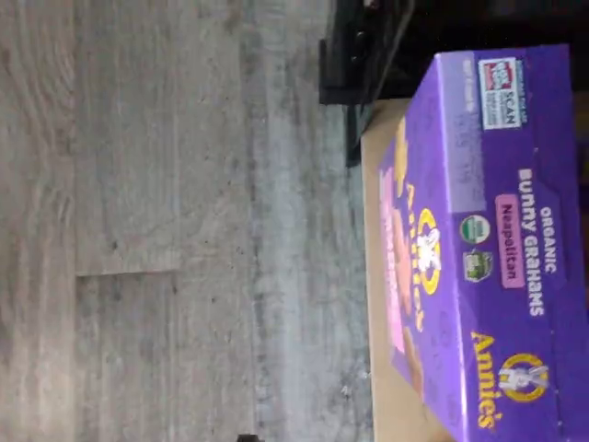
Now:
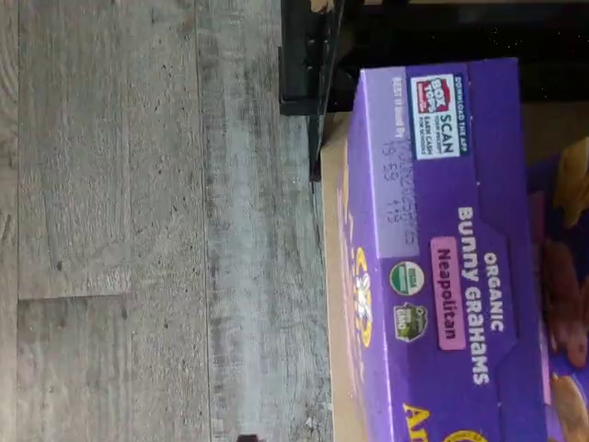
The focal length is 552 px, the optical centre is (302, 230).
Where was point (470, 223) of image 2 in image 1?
[529, 182]
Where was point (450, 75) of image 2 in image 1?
[513, 59]
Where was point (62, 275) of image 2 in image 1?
[117, 253]
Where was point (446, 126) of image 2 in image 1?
[509, 101]
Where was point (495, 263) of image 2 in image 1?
[550, 216]
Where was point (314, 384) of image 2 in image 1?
[349, 355]
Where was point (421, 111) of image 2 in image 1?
[488, 89]
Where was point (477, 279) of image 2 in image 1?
[534, 229]
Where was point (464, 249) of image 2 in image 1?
[523, 204]
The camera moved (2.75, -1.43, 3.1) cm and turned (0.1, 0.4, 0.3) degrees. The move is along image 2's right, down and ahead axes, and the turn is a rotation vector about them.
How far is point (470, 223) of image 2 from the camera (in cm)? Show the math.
In image 1: (529, 182)
Lens distortion: small
Without the rotation = (529, 182) rotated by (-0.1, -0.4, -0.3) degrees = (524, 182)
Disparity in x = 524 - 470 = 54 px
Pixels from centre = 524 - 302 = 222 px
Depth = (focal length * move right - pixels from centre * move ahead) / disparity = (552 * 2.75 - 222 * 3.1) / 54 = (1518 - 688.2) / 54 = 829.8 / 54 = 15.4 cm
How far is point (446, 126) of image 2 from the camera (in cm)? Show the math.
In image 1: (509, 101)
Lens distortion: small
Without the rotation = (509, 101) rotated by (-0.1, -0.4, -0.3) degrees = (504, 101)
Disparity in x = 504 - 446 = 58 px
Pixels from centre = 504 - 302 = 202 px
Depth = (focal length * move right - pixels from centre * move ahead) / disparity = (552 * 2.75 - 202 * 3.1) / 58 = (1518 - 626.2) / 58 = 891.8 / 58 = 15.4 cm
